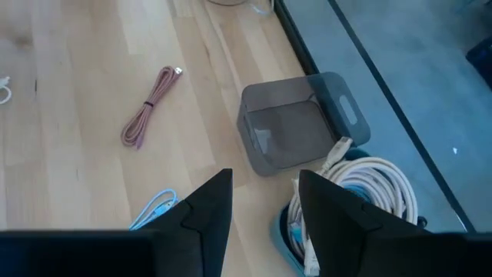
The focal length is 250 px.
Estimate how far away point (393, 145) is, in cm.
155.9
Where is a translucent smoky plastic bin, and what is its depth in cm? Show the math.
Pixel: (300, 111)
Endpoints: (241, 136), (353, 99)
Apparent size = √((353 − 241)² + (136 − 99)²) = 118 px
Actual size ≈ 20.9 cm
Depth = focal length × actual size / apparent size = 250 × 20.9 / 118 = 44.3 cm
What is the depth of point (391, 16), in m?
2.15
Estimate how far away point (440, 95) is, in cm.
186.1
